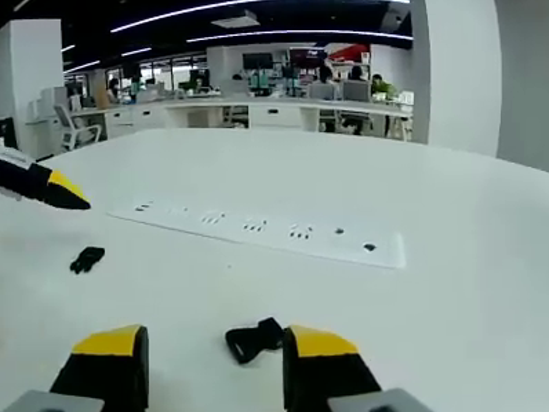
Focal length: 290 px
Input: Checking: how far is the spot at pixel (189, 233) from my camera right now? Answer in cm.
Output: 26.4 cm
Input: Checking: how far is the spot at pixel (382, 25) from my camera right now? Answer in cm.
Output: 426.8 cm
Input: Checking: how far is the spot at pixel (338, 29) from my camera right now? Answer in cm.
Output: 450.6 cm
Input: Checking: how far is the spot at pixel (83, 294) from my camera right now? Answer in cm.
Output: 16.7 cm
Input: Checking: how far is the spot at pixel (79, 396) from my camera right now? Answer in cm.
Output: 5.2 cm
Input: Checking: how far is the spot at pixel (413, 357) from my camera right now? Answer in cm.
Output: 13.5 cm
